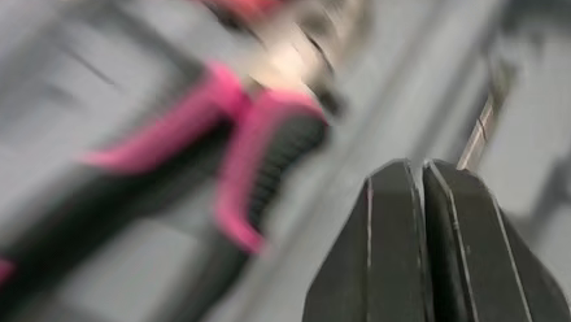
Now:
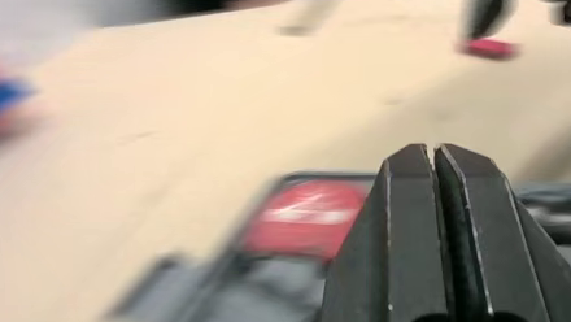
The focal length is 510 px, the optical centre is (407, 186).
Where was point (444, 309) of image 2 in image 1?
on the gripper
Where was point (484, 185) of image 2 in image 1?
on the gripper
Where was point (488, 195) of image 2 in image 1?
on the gripper
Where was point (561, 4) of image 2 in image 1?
out of view
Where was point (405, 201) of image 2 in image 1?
on the gripper
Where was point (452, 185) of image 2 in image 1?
on the gripper
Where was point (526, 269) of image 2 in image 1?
on the gripper
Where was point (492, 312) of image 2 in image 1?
on the gripper
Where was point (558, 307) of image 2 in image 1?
on the gripper
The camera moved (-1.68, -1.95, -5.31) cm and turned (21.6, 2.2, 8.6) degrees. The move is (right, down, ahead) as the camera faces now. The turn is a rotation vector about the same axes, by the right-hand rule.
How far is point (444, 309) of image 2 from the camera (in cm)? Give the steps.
Match in image 1: it moves with the camera, so can't triangulate
Depth ≈ 5.8 cm
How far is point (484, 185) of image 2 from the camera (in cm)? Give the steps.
Match in image 1: it moves with the camera, so can't triangulate
Depth ≈ 7.5 cm
